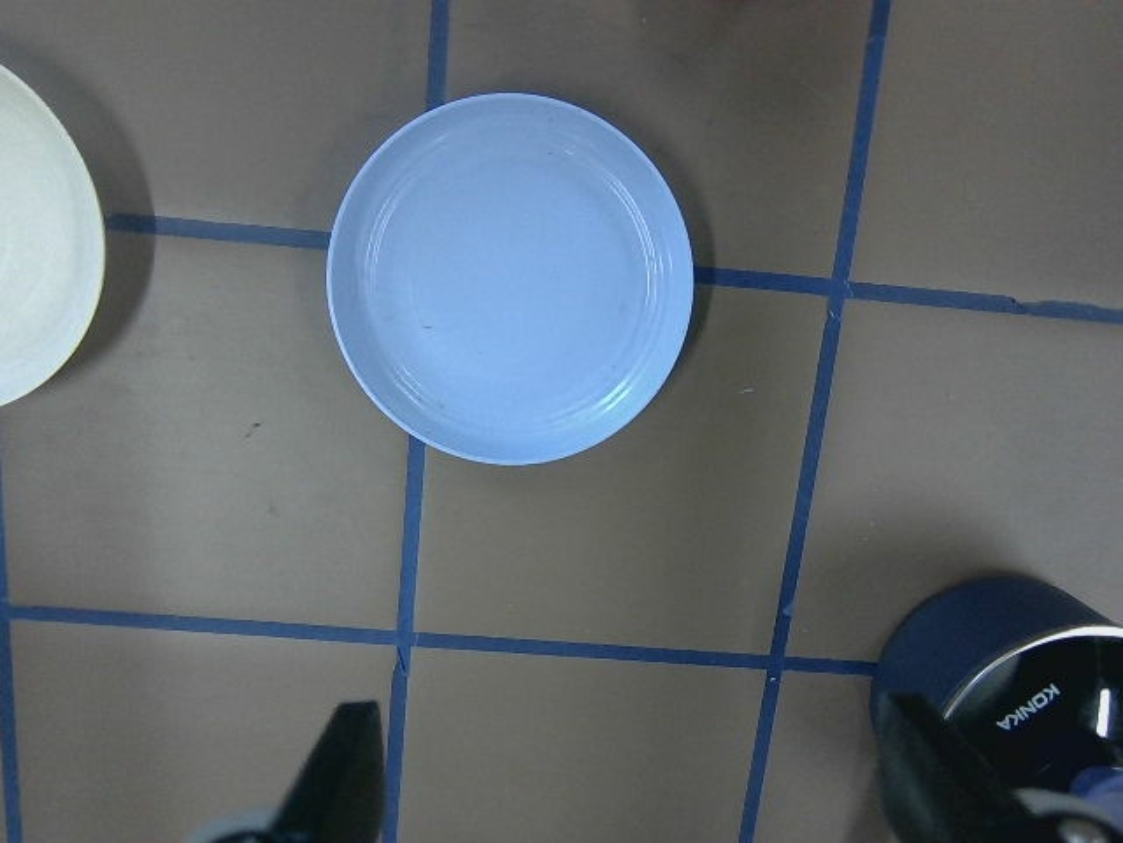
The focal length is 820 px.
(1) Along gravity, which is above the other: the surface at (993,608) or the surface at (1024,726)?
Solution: The surface at (1024,726) is higher.
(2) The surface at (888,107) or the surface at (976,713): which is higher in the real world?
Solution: It's the surface at (976,713).
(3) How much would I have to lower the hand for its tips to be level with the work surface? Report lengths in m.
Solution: The drop is 0.338 m.
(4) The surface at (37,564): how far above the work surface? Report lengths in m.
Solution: Its height is 0.000 m.
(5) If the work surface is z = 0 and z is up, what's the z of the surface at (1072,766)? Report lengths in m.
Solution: Its height is 0.096 m.
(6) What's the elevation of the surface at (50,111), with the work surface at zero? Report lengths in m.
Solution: Its height is 0.022 m.
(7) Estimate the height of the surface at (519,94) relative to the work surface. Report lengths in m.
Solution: It's 0.020 m up.
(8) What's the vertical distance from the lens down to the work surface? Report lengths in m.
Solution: It's 0.482 m up.
